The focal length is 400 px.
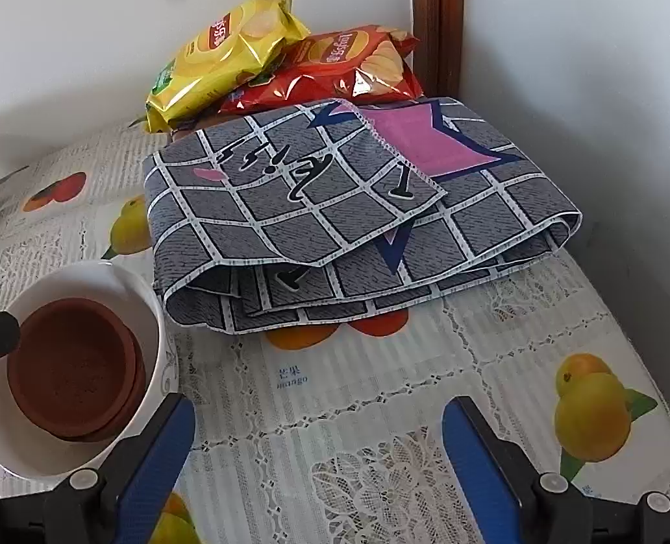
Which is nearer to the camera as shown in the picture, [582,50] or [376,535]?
[376,535]

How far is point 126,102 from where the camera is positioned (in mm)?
431

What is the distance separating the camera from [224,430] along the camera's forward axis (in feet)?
0.617

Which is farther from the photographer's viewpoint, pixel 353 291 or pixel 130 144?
pixel 130 144

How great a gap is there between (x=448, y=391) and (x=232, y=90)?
1.056 feet

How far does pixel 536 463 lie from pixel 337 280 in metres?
0.146

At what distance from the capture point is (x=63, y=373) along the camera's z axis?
16.8 cm

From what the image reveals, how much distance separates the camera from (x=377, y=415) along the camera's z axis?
7.45 inches

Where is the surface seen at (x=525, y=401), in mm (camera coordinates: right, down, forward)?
(102, 67, 187)

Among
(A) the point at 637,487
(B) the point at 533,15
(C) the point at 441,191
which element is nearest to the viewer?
(A) the point at 637,487

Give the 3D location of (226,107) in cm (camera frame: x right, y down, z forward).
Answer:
(-10.8, -16.9, 37.2)

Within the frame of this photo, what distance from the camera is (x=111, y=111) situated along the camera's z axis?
16.96 inches

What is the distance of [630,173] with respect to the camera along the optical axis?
0.287m

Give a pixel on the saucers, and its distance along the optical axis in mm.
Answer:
(71, 367), 172 mm

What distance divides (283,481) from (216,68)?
0.334 metres

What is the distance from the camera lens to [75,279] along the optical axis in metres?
0.190

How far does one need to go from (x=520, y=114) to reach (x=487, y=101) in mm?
66

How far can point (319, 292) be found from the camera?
0.703 feet
